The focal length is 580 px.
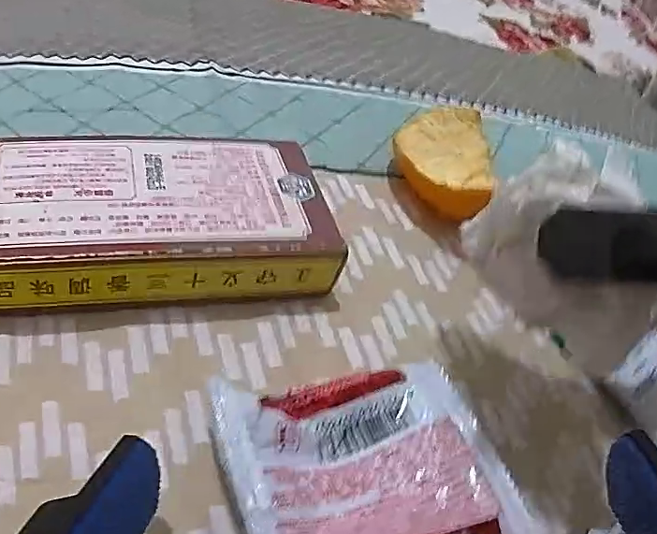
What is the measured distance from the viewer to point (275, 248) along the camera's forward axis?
0.577ft

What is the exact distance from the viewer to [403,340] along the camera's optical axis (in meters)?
0.199

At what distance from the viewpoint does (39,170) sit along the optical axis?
166 millimetres

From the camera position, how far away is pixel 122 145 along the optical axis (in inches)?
7.27

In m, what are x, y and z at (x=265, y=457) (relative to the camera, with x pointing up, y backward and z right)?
(-0.048, -0.139, -0.016)

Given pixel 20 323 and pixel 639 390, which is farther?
pixel 639 390

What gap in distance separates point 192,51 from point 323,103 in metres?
0.082

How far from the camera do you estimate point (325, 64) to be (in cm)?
34.3

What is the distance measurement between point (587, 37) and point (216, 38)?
795mm

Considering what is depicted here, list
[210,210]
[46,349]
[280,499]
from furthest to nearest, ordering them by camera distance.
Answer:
[210,210] > [46,349] > [280,499]

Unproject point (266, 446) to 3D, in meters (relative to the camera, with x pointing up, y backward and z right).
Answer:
(-0.045, -0.141, -0.016)

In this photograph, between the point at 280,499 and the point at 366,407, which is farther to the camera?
the point at 366,407

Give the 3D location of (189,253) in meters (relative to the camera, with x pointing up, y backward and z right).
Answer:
(0.004, -0.164, -0.040)

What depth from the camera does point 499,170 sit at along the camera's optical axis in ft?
1.029

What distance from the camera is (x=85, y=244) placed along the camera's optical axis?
15.2 centimetres

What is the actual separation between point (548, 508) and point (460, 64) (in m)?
0.355

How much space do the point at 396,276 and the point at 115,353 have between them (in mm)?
111

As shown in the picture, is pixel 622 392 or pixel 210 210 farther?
pixel 622 392

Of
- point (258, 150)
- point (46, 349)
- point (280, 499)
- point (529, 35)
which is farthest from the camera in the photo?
point (529, 35)

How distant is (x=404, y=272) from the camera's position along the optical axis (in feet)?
0.737

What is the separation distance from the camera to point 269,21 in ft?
1.219

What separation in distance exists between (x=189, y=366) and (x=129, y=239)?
4.1 cm
